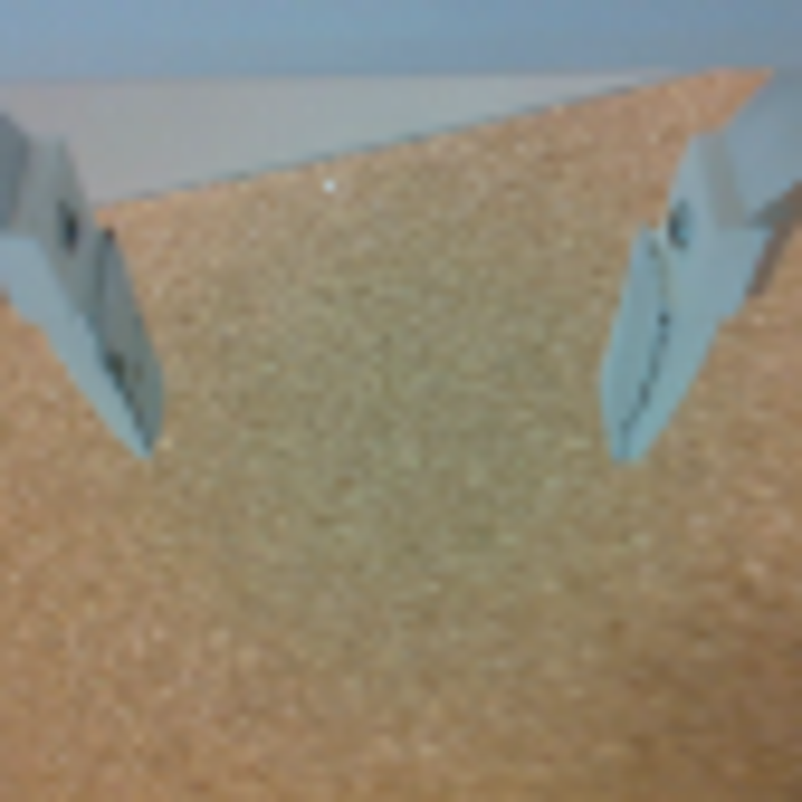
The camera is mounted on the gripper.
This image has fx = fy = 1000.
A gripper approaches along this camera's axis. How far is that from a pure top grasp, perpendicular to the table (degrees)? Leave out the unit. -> 40
